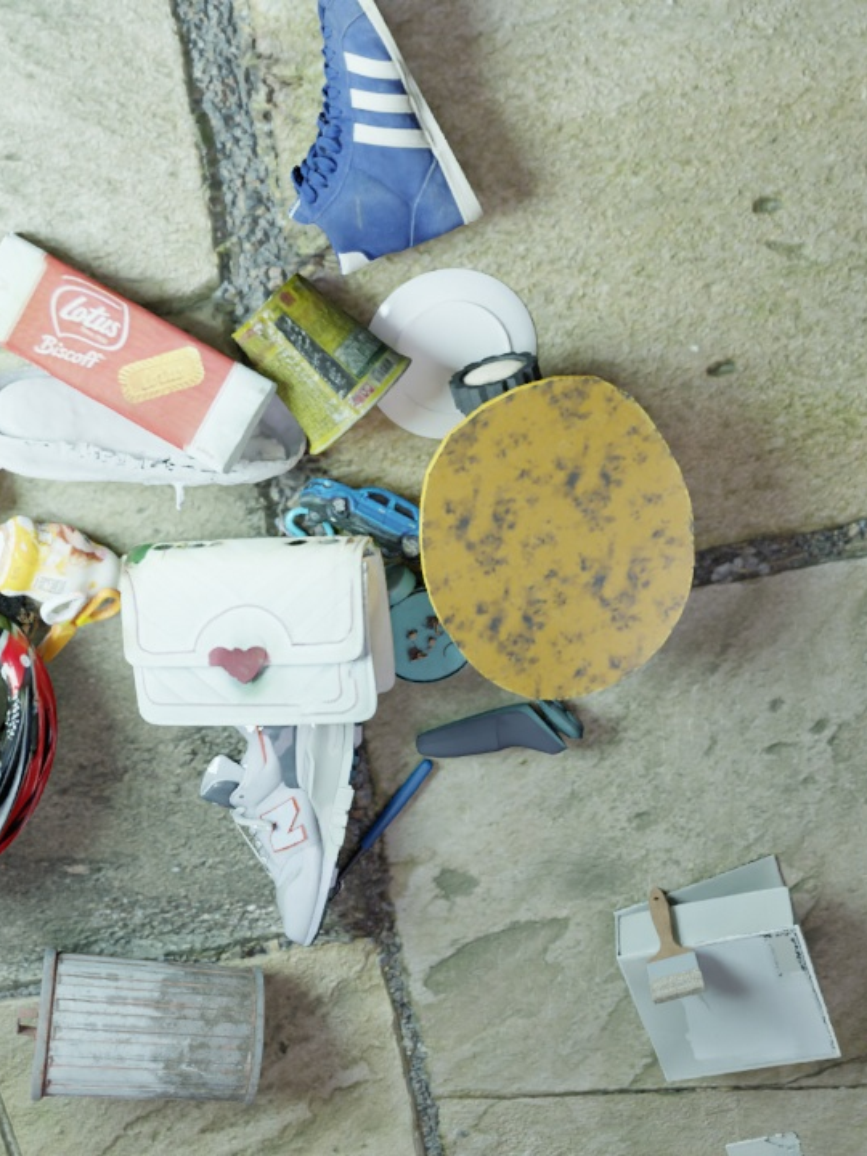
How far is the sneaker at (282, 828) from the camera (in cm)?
125.7
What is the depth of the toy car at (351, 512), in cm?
116.3
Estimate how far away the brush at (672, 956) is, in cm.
130.2
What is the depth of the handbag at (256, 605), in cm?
114.3
